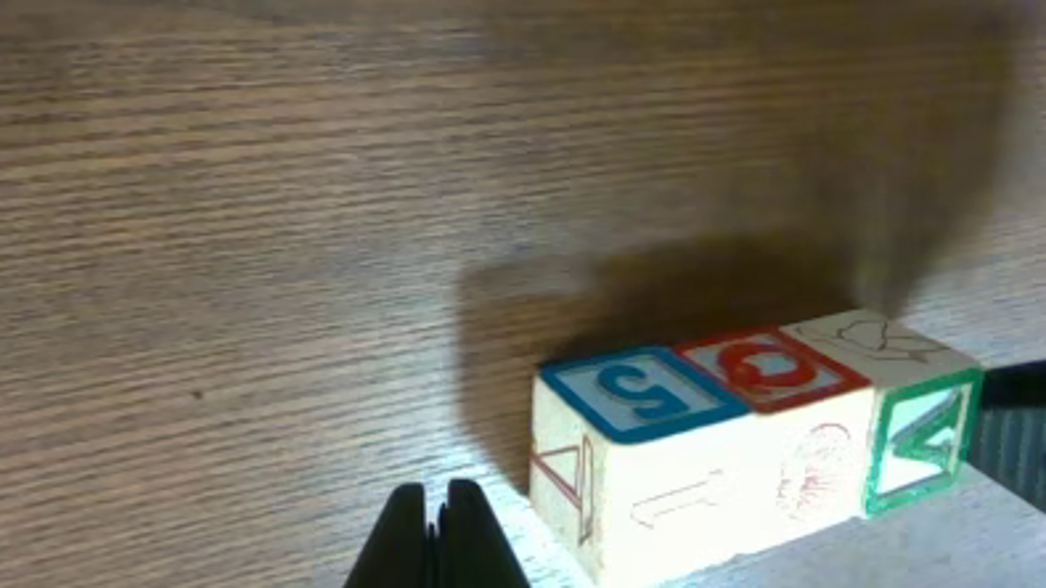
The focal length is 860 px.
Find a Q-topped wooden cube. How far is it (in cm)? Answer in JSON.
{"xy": [721, 443], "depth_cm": 14.9}
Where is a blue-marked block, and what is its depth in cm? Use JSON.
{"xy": [644, 395], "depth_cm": 15.8}
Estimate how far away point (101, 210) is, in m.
0.128
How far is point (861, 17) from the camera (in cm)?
17.6
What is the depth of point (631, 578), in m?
0.150
